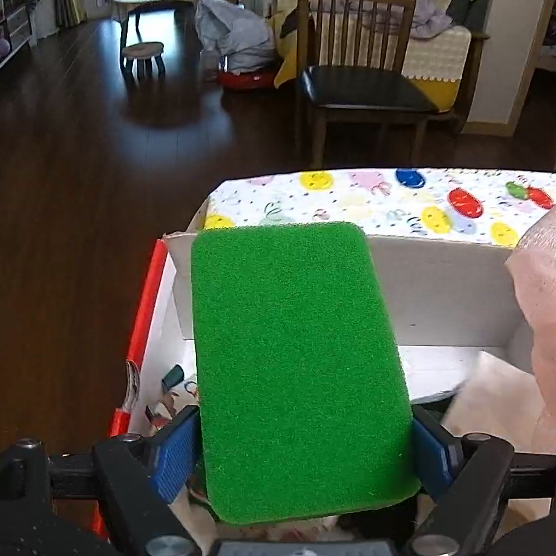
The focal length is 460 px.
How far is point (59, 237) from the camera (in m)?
1.480
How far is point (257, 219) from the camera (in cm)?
45.6
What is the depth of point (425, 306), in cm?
33.0
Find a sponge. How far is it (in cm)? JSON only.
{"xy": [296, 369], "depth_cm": 13.8}
